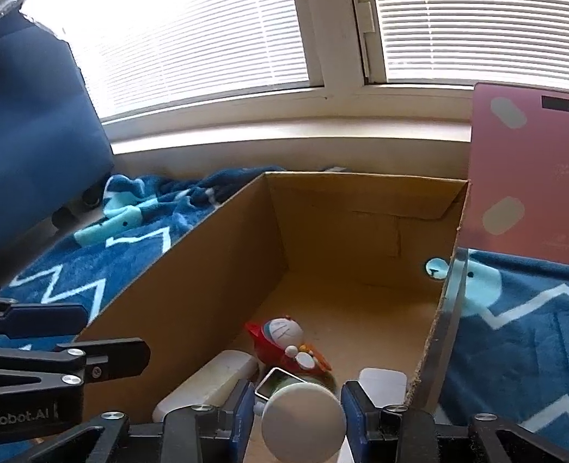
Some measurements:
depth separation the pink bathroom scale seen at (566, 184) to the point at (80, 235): 27.3 centimetres
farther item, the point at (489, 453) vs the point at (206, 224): the point at (206, 224)
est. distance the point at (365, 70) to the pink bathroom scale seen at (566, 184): 36.6 centimetres
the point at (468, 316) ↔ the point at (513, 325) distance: 4.7 centimetres
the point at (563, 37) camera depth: 45.2 centimetres
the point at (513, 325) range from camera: 33.6 centimetres
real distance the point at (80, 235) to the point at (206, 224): 45.6 centimetres
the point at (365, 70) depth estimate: 63.6 centimetres
